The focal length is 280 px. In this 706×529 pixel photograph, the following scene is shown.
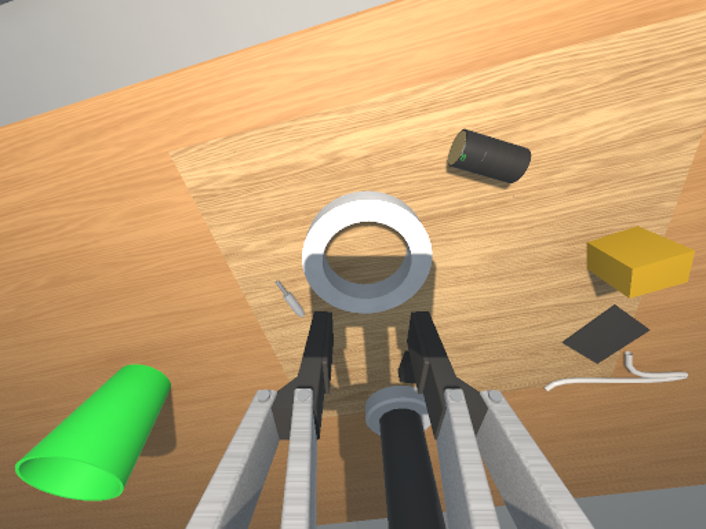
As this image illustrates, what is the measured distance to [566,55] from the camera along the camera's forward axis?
184 mm

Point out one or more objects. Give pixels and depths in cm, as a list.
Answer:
- plug (291,301): 27.5 cm
- cup (98,438): 25.7 cm
- block (639,261): 21.6 cm
- battery (488,156): 19.1 cm
- tile (606,335): 31.0 cm

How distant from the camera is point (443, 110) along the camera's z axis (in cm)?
19.9

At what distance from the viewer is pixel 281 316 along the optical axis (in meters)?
0.295

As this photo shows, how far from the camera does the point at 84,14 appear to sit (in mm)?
662

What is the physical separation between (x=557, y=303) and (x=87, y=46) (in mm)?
1134

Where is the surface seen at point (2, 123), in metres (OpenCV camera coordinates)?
(-0.989, -0.398, 0.778)

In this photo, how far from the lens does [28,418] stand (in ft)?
1.272

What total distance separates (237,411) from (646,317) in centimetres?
50.9

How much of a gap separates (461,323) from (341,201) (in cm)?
19.1

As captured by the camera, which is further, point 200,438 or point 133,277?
point 200,438

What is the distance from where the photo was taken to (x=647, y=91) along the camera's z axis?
7.65 inches

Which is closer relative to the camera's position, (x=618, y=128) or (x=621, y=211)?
(x=618, y=128)

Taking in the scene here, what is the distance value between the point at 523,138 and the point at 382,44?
0.123 metres

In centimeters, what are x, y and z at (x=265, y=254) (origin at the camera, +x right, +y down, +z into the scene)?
(-8.2, -1.0, 25.7)

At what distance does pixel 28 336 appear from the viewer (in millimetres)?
310

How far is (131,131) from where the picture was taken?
0.206 m
